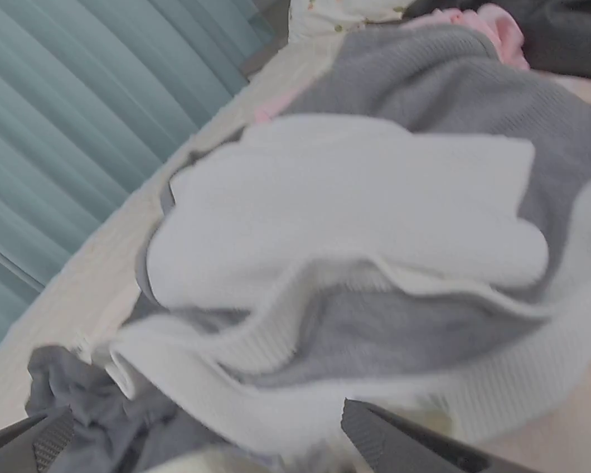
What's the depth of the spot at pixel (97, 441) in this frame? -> ~4.2 in
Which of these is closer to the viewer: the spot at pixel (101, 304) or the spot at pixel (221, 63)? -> The spot at pixel (101, 304)
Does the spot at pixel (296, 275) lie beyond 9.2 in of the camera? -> No
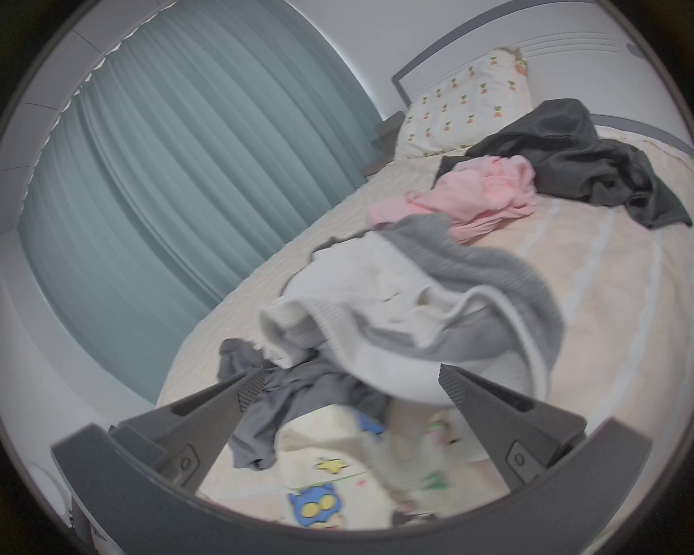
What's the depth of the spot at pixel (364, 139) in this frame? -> ~46.6 in
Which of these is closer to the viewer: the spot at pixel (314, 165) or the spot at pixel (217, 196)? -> The spot at pixel (217, 196)
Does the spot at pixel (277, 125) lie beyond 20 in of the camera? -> Yes
